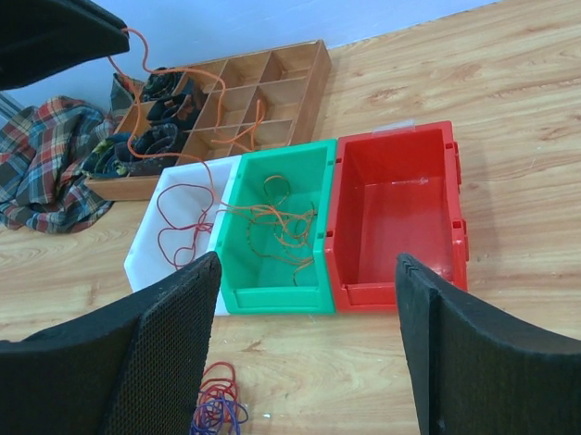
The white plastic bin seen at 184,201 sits 16.8 inches from the gripper's fingertips.
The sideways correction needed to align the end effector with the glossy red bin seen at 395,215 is 3.3 inches right.
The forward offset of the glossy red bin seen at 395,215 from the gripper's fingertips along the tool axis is 8.1 inches.
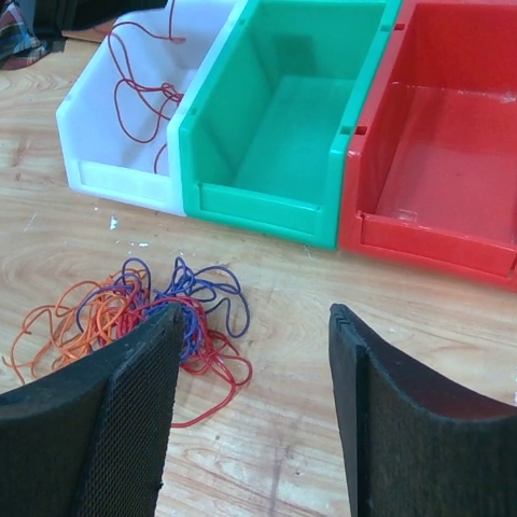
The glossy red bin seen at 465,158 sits 10.0 inches from the gripper's fingertips.
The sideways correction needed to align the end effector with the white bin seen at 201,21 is 2.3 inches left.
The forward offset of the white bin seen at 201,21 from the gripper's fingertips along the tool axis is 13.1 inches.
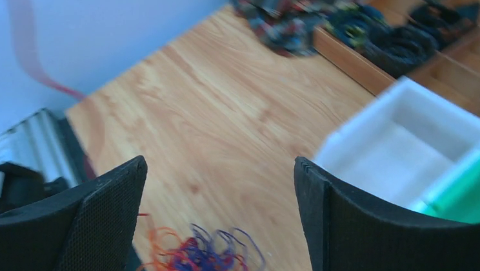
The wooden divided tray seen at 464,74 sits 16.6 inches from the gripper's fingertips.
